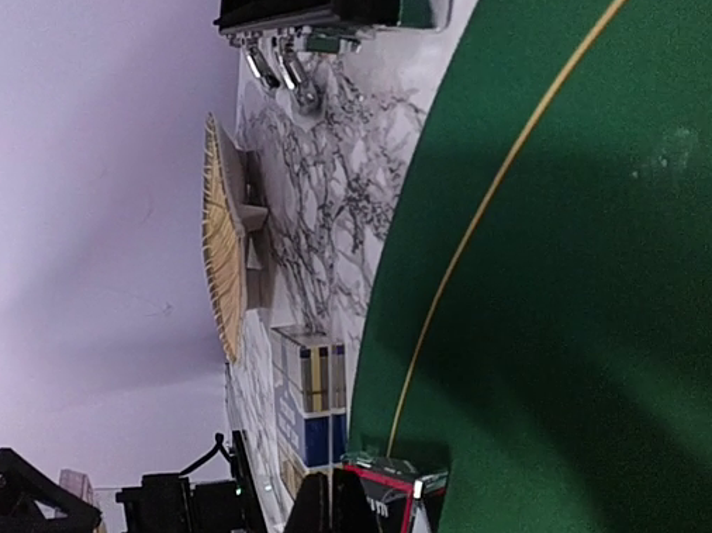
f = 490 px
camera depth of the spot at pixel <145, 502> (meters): 0.462
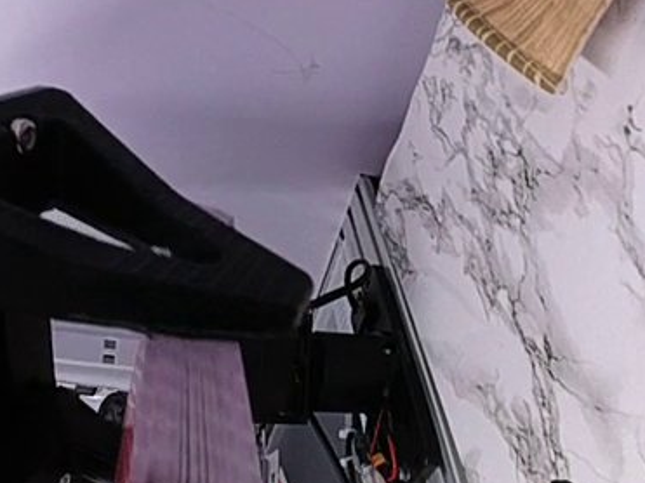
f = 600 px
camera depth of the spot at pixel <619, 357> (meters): 0.232
